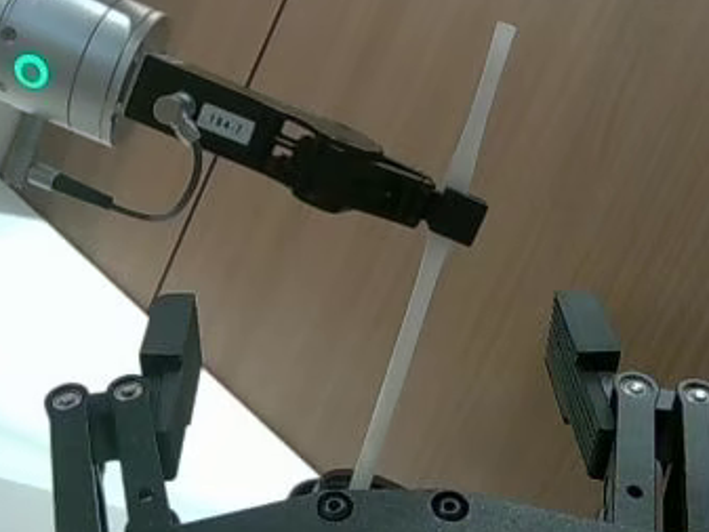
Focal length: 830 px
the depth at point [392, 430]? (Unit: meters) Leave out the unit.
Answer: 0.617
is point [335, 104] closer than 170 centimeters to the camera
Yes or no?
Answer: Yes.
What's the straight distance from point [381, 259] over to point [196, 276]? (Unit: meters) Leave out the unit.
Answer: 0.260
